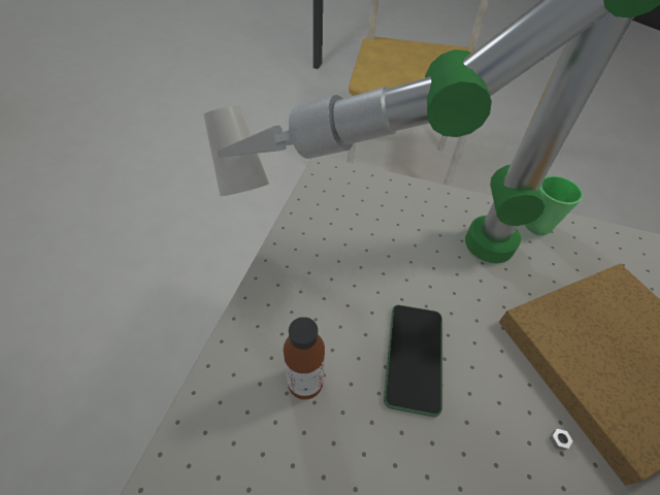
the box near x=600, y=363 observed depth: 50.2 cm
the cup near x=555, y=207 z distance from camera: 62.3 cm
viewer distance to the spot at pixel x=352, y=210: 70.5 cm
